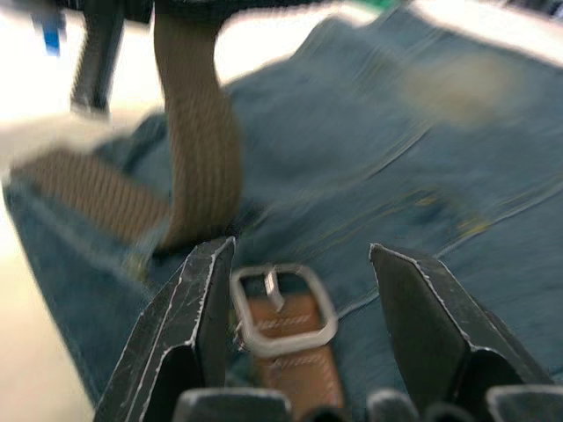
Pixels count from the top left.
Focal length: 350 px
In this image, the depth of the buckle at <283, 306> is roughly 15.9 cm.
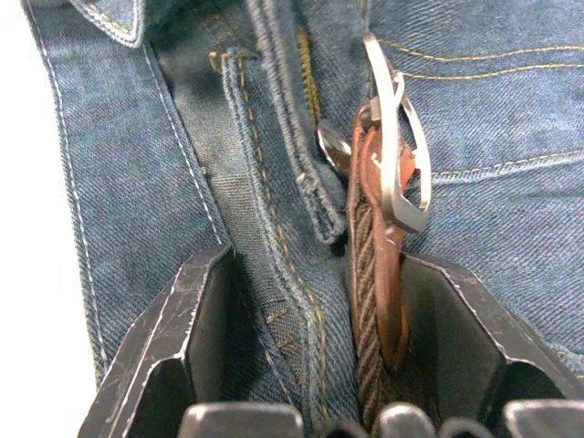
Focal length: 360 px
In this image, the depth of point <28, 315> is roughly 9.0 cm.
